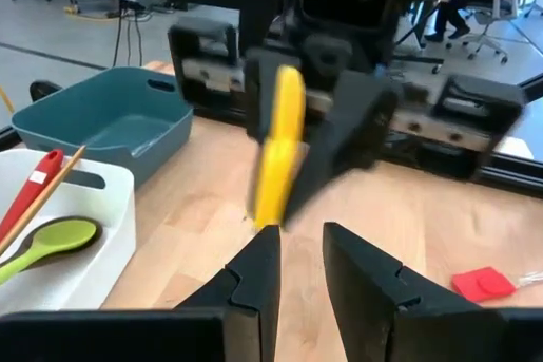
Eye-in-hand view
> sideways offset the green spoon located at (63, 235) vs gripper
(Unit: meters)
left: 0.195 meters
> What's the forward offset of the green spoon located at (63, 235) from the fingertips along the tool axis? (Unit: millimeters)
174 millimeters
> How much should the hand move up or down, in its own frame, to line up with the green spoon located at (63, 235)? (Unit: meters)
down: 0.100 meters
